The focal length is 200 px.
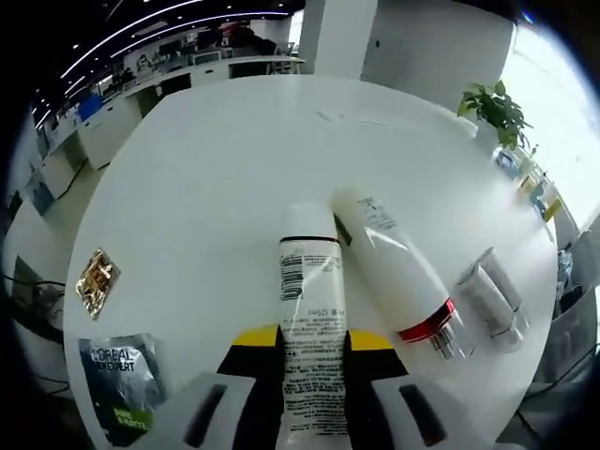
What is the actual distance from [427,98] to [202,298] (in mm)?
2971

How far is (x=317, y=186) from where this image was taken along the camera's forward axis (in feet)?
0.672

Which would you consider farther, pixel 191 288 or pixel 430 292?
pixel 191 288

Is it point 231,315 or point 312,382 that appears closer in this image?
point 312,382

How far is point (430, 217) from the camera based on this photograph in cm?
20.2

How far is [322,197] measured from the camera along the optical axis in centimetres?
19.6

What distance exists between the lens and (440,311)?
0.331 ft

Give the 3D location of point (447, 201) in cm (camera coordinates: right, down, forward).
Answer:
(19.8, -5.2, 23.0)

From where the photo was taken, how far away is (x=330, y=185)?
208mm

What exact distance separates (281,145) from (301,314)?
0.736 ft

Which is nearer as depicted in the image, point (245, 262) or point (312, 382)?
point (312, 382)

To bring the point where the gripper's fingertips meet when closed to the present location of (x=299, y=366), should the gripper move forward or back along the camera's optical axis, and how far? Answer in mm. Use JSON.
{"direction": "back", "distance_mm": 40}

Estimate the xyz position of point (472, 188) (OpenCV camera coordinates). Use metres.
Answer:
(0.314, -0.093, 0.274)

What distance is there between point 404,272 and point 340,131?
26.7 cm

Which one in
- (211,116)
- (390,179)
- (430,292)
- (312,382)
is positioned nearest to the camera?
(312,382)

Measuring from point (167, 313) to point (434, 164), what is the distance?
42.1cm

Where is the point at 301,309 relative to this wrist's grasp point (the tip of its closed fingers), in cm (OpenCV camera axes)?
(-0.1, -1.3, -2.7)

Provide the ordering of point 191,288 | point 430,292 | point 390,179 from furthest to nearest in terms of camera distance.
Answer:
point 390,179
point 191,288
point 430,292

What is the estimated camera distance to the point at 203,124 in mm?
282

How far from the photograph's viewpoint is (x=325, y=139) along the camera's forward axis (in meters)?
0.270

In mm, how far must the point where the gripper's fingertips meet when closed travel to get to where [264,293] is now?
32

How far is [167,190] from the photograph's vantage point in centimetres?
18.1

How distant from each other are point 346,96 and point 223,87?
39.4 centimetres

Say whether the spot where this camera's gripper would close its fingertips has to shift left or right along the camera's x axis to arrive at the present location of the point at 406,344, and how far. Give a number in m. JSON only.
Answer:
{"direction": "right", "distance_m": 0.076}

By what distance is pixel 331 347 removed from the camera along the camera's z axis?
0.293 feet

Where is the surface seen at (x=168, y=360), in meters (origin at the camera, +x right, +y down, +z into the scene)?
(-0.100, 0.087, 0.093)

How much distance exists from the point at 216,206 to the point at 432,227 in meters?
0.231
